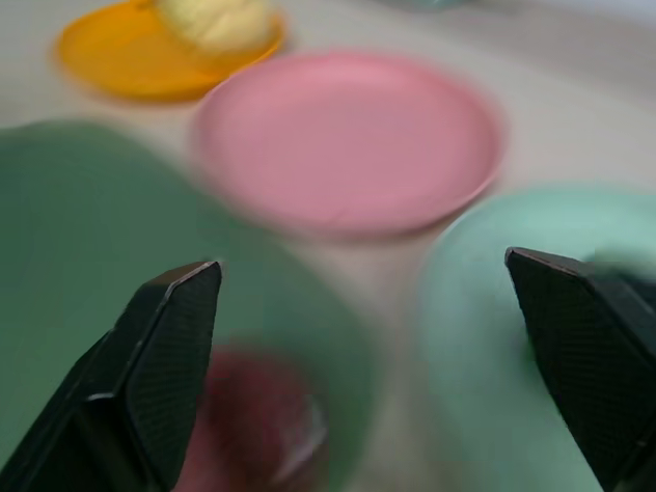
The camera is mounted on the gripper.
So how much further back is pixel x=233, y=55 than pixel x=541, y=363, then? 231mm
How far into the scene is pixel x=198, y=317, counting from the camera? 83mm
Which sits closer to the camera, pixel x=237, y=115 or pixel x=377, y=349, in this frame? pixel x=377, y=349
